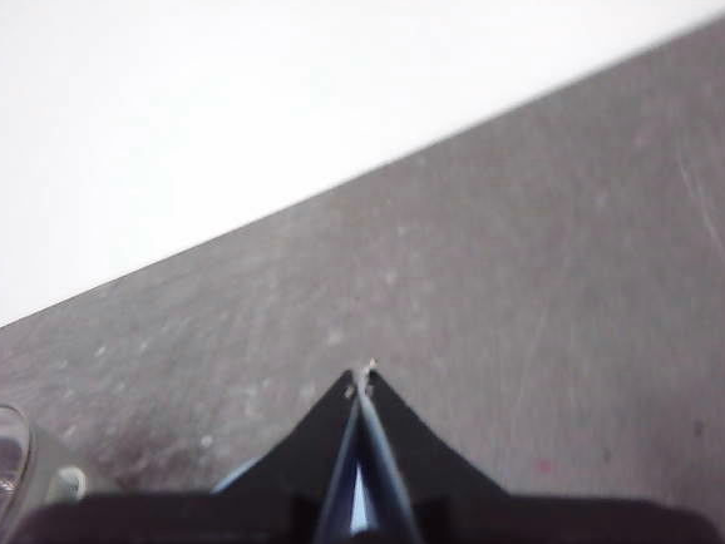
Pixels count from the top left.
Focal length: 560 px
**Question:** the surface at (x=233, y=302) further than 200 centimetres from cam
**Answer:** no

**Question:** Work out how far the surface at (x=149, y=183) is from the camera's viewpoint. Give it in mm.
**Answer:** 823 millimetres

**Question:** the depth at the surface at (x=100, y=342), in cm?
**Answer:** 75.4 centimetres

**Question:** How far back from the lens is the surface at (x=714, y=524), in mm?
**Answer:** 284 millimetres

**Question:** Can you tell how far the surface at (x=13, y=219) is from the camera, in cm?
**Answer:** 85.9 centimetres

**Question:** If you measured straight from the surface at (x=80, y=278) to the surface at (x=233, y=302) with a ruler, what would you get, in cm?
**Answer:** 38.7 centimetres

